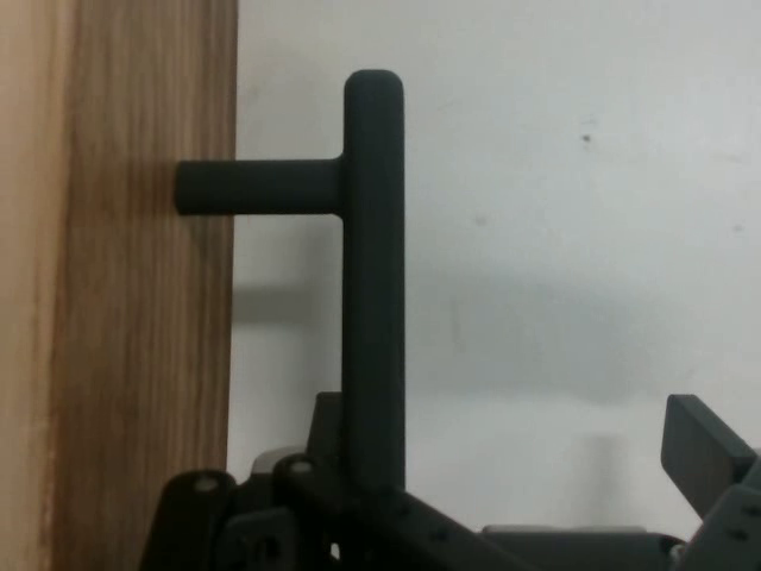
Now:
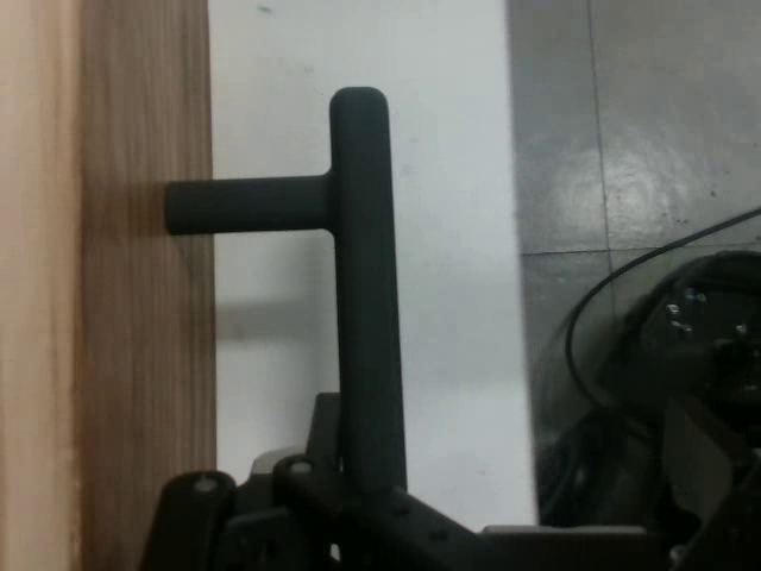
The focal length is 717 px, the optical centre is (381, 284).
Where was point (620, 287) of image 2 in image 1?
out of view
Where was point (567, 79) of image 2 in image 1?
out of view
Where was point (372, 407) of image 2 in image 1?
moved
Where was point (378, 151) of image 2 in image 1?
moved
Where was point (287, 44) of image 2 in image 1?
out of view
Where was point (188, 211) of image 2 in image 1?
moved
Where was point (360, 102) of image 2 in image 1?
moved
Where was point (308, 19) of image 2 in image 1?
out of view
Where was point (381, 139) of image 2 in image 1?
moved
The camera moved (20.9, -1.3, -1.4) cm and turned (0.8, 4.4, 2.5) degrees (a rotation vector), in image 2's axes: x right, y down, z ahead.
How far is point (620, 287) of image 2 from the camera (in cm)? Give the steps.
Match in image 1: out of view, so can't triangulate
Depth ≈ 80.8 cm
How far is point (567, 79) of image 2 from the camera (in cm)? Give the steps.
Match in image 1: out of view, so can't triangulate
Depth ≈ 84.9 cm
